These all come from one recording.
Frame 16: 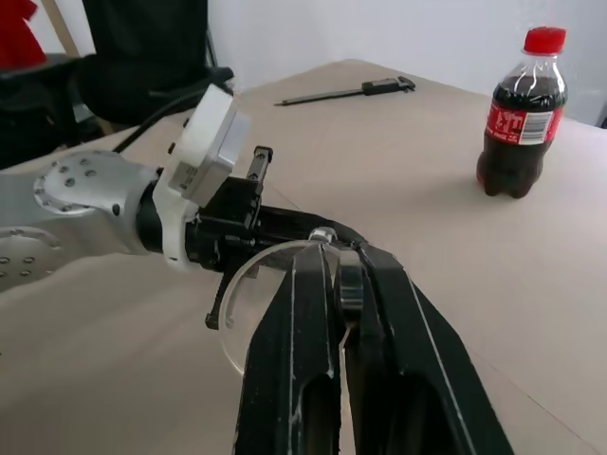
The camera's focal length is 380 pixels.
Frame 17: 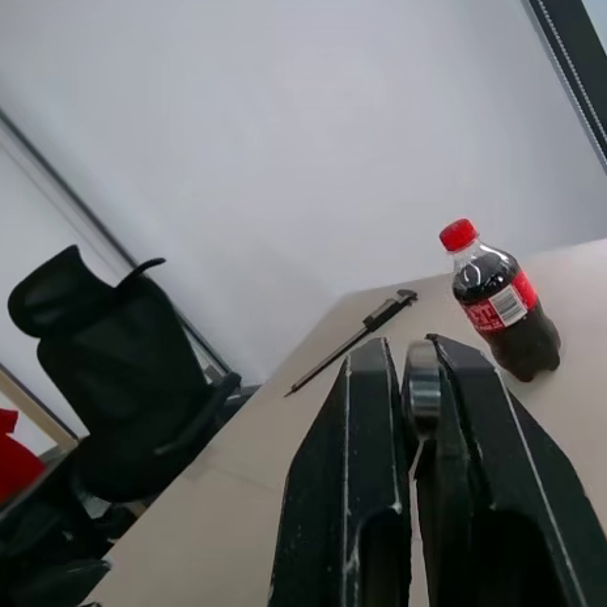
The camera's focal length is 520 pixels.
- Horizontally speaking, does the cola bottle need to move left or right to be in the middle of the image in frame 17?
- left
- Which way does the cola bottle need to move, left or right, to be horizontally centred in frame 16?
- left
